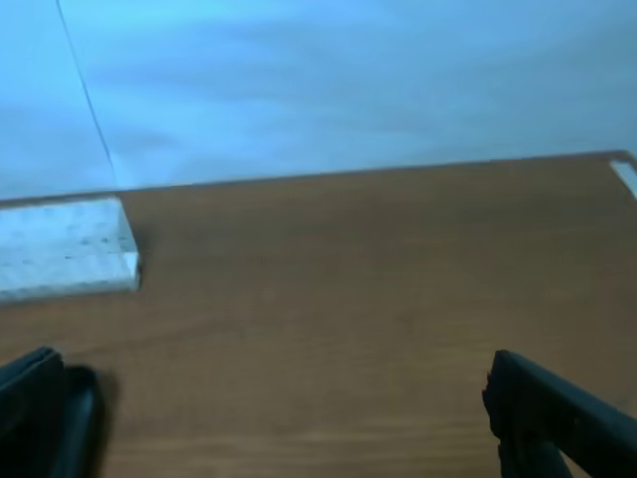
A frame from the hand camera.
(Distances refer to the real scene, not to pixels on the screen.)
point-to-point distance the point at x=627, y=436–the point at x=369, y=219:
52.0 centimetres
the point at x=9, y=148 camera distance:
55.2 centimetres
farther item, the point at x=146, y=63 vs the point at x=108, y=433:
the point at x=146, y=63
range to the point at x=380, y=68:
57.3 centimetres
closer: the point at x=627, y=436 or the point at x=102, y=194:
the point at x=627, y=436
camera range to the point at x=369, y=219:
58.5 centimetres
